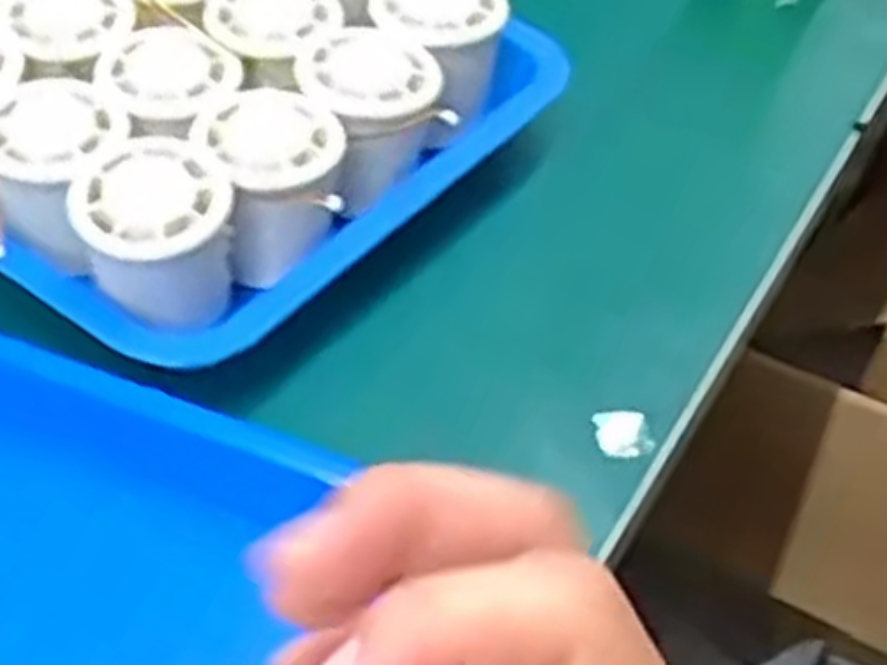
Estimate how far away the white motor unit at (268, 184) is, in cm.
48.5
